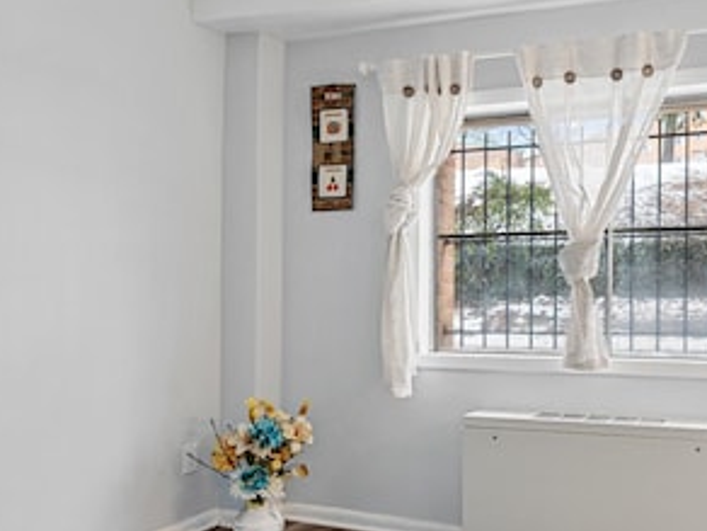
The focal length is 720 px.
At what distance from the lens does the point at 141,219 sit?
3.57 metres

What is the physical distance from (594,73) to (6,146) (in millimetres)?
2333

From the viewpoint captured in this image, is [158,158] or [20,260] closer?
[20,260]

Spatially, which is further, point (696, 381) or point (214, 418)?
point (214, 418)

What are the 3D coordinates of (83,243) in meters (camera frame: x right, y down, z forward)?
(-1.08, -0.08, 3.31)

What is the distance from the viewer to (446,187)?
3.73 metres

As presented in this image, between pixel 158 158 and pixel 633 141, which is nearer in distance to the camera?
pixel 633 141

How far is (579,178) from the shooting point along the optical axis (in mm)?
3096

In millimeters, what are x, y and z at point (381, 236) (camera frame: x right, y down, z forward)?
(159, -141, 3676)

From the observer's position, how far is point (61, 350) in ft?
10.5

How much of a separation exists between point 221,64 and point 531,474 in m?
2.61

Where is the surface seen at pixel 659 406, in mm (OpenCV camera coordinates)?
(1328, 610, 2919)

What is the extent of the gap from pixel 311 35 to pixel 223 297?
1.43 meters

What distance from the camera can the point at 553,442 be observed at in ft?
9.64

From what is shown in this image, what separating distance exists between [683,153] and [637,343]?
888mm

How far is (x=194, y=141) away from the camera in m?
3.86

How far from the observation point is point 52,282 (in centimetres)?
318

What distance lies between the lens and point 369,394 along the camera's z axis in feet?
12.1

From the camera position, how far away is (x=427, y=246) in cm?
369

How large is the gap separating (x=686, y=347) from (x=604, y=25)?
1495 mm

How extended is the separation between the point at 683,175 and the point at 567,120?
589mm
